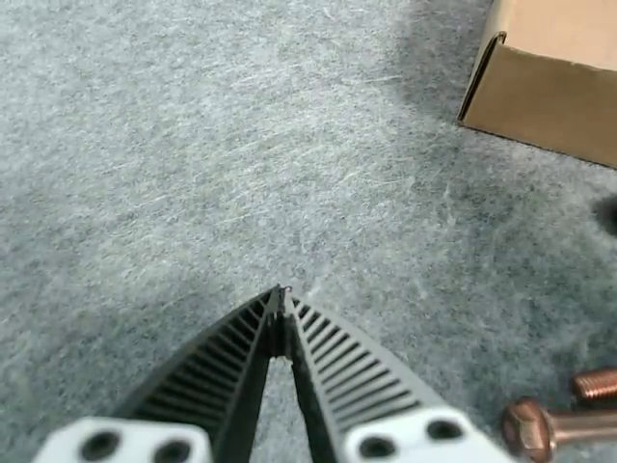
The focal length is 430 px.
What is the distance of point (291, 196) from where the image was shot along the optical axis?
196 mm

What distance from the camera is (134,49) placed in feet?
0.803

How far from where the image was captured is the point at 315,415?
8.6 cm

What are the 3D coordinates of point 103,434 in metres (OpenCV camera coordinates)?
(-0.034, 0.034, 0.072)

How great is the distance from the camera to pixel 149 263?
18.5cm

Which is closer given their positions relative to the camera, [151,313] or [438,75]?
[151,313]

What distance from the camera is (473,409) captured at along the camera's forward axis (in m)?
0.153

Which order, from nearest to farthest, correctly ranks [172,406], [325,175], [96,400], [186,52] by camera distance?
1. [172,406]
2. [96,400]
3. [325,175]
4. [186,52]

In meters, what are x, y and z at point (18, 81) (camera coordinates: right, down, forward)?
(-0.159, -0.081, 0.239)

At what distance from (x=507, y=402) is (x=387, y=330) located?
47 mm

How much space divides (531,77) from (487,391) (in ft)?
0.388

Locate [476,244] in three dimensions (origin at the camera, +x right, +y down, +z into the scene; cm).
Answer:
(7.0, 0.6, 18.0)

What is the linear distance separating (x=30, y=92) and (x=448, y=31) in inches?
9.00

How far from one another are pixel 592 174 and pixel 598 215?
21mm

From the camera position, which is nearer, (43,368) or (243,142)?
(43,368)

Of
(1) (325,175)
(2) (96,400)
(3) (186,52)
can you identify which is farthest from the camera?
(3) (186,52)

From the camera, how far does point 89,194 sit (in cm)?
20.3

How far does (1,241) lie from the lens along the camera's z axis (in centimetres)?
19.5

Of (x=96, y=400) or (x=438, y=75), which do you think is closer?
(x=96, y=400)

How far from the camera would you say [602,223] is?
18.1 centimetres

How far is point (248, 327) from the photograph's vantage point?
0.108 meters

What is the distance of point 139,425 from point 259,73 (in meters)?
0.196

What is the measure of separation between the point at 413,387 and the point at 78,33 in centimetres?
27.1
